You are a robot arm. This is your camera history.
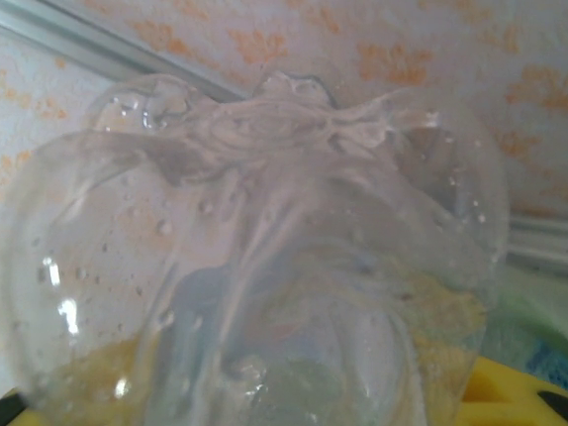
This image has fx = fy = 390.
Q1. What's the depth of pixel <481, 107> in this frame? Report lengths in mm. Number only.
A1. 250

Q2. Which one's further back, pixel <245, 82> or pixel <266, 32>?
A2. pixel <245, 82>

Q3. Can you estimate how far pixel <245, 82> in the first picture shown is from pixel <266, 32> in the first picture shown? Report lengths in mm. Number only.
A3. 109

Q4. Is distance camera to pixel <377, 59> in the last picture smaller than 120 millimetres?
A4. No

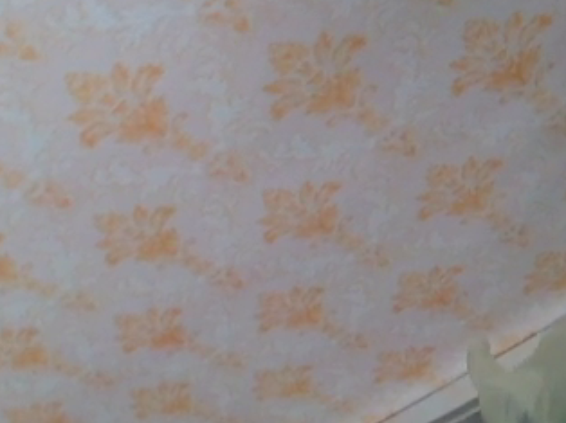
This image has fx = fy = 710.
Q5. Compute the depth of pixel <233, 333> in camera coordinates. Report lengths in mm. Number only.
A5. 493

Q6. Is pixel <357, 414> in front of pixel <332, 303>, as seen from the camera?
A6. No

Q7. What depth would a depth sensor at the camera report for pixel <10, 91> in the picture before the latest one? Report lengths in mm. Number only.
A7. 326

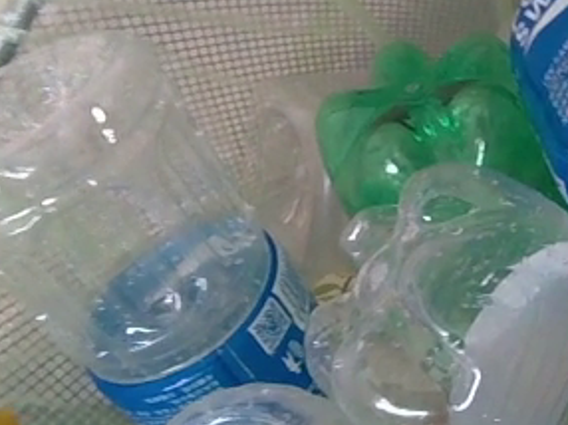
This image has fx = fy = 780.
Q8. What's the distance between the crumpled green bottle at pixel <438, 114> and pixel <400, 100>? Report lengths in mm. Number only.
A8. 13

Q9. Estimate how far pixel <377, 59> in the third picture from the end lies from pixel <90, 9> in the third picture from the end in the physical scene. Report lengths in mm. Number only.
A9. 230

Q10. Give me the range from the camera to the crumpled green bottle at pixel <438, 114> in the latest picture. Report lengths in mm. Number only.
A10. 193

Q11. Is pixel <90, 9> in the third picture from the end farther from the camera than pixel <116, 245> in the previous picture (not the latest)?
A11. No

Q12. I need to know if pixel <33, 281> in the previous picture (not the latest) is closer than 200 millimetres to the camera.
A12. No

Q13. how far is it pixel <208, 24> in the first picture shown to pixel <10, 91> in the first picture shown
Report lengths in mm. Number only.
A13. 196

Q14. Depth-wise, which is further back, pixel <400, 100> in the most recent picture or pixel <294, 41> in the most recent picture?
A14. pixel <294, 41> in the most recent picture

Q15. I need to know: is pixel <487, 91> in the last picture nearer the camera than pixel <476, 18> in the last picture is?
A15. Yes

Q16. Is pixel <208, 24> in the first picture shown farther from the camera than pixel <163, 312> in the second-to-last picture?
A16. No

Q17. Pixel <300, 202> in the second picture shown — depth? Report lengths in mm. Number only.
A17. 405

